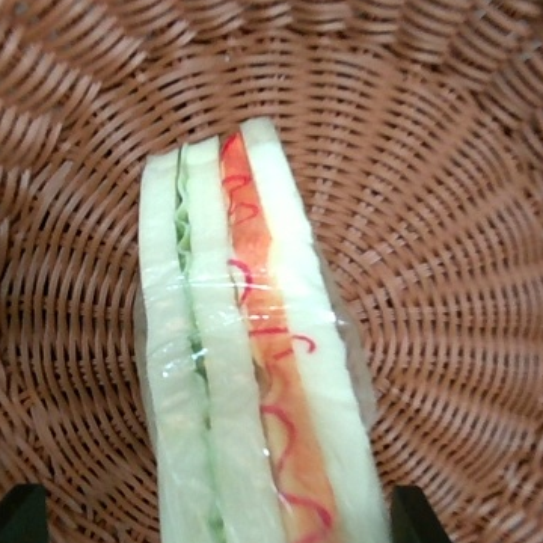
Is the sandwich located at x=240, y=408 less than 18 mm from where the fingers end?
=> No.
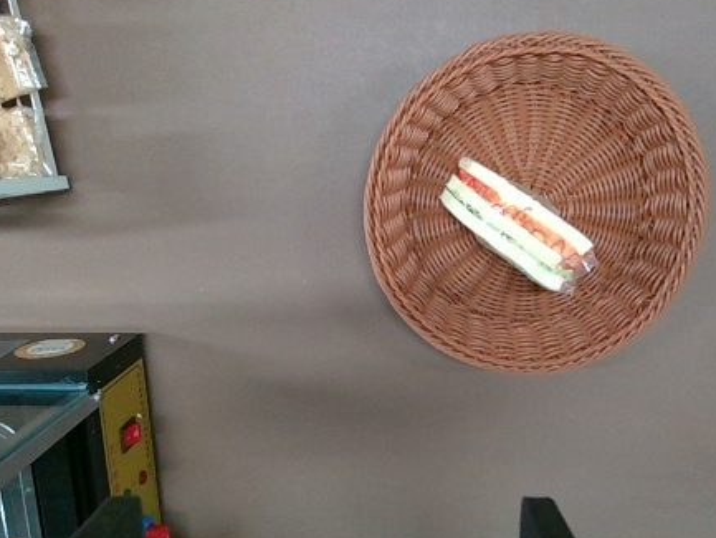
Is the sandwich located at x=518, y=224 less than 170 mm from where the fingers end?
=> No.
